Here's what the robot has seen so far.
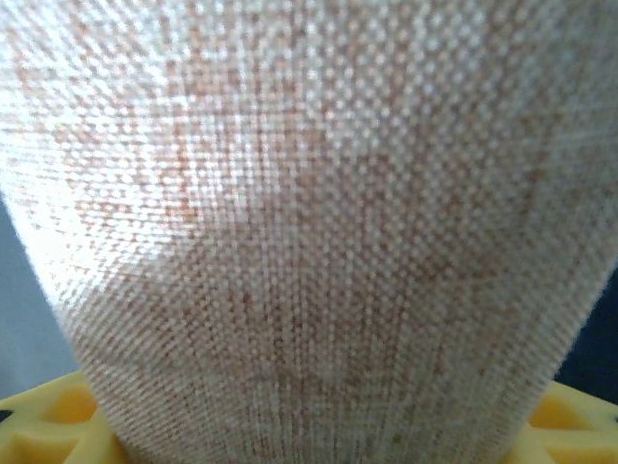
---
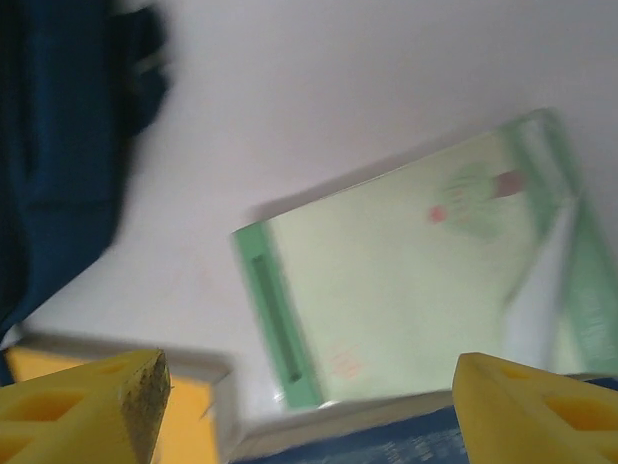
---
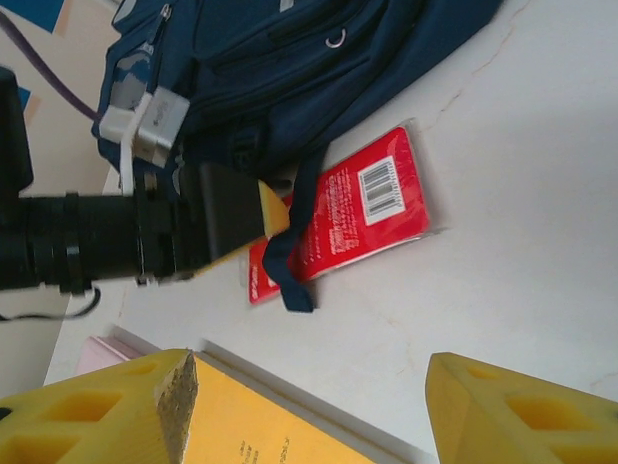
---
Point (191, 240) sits 22.9 cm from the camera.
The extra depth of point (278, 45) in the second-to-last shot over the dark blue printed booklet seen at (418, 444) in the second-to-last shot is 2.8 cm.
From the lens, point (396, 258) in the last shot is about 24.2 cm away.
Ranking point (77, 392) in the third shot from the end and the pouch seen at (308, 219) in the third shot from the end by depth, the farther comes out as point (77, 392) in the third shot from the end.
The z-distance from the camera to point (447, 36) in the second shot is 16.3 cm.
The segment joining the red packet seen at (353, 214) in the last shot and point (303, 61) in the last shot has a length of 10.7 cm.
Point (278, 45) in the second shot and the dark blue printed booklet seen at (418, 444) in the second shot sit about 19.7 cm from each other.
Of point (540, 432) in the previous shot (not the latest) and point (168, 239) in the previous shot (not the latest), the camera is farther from point (168, 239) in the previous shot (not the latest).
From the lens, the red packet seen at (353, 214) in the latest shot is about 26.3 cm away.
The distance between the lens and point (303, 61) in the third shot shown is 26.0 cm.
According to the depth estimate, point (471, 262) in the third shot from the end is 4.6 cm from the camera.
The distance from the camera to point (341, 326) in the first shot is 4.9 cm.
